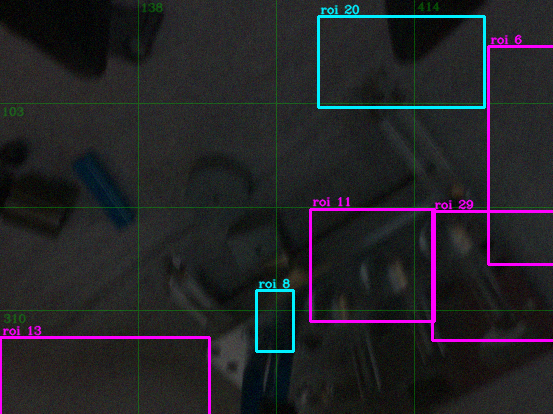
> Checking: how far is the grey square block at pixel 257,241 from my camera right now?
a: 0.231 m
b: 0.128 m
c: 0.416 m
c
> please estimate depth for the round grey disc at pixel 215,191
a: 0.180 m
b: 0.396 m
b
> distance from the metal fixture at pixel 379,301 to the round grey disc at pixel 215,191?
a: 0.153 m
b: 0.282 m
a
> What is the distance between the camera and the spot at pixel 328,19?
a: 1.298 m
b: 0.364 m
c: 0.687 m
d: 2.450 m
b
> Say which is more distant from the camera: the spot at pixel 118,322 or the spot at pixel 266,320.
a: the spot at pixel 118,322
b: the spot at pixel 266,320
a
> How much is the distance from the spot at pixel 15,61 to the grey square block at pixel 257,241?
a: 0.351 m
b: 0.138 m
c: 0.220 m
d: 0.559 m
c
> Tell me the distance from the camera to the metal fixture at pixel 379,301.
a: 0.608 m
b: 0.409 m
b
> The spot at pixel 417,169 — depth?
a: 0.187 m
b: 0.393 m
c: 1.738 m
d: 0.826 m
b
